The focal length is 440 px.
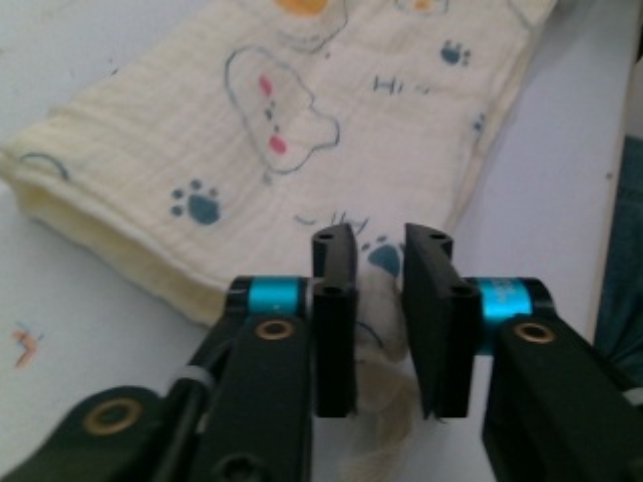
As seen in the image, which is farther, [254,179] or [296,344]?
[254,179]

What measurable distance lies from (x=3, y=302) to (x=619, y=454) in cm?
15.2

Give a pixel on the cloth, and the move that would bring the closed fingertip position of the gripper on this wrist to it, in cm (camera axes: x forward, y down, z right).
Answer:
(292, 111), offset (6.5, -6.0, -2.5)

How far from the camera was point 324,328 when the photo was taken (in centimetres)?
7.6

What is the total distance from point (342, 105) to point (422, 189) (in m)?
0.054

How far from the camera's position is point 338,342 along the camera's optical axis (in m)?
0.076

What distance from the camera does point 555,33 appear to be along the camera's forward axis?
0.812 feet

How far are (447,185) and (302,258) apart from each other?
67 millimetres

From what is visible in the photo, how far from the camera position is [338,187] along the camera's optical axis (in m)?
0.156

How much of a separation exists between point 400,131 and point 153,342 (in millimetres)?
118

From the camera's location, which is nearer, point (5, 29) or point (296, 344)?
point (296, 344)

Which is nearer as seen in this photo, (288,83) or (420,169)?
(420,169)

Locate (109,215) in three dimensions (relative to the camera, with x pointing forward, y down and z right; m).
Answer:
(0.105, -0.006, -0.050)

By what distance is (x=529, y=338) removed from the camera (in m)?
0.068

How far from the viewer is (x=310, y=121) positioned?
0.177 m

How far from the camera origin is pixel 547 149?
0.191 m

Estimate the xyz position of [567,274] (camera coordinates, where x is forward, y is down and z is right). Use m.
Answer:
(0.156, 0.012, 0.090)

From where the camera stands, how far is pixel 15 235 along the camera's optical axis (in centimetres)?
14.3
